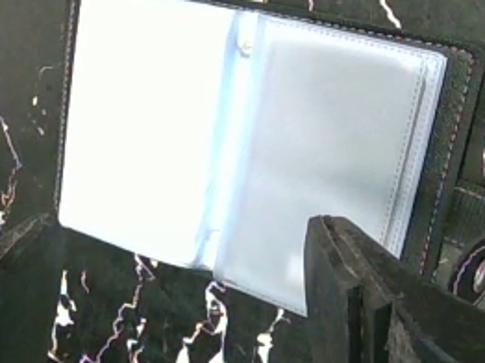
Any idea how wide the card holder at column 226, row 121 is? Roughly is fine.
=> ~4 in
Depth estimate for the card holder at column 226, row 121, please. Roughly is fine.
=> ~10 in
